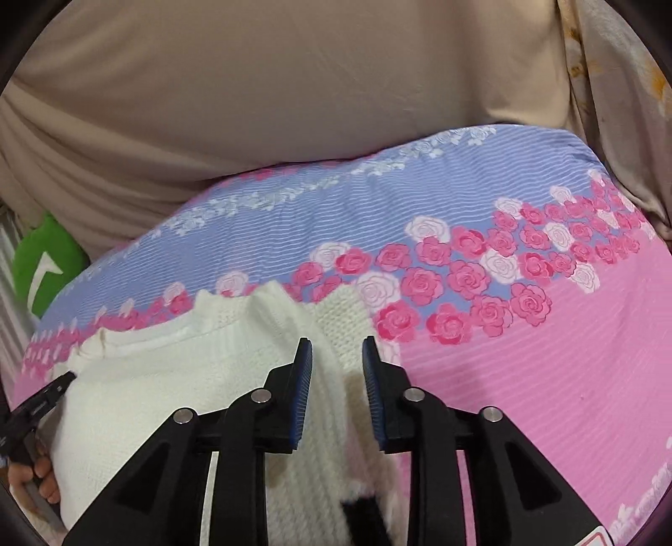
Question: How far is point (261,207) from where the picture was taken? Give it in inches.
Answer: 12.9in

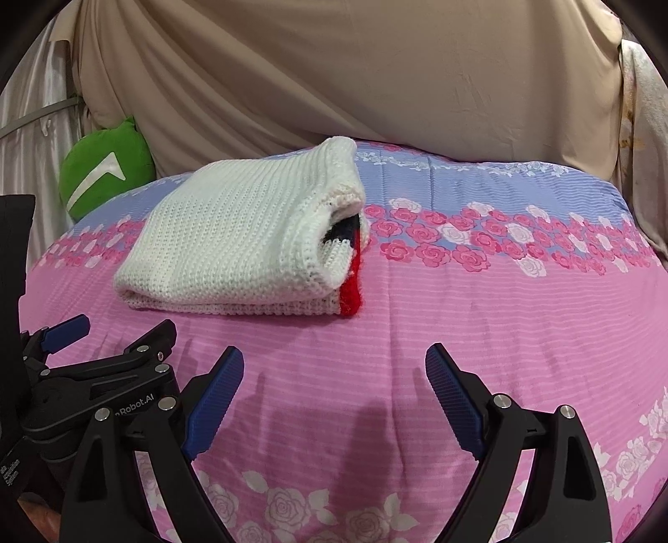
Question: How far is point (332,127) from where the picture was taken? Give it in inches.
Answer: 18.0in

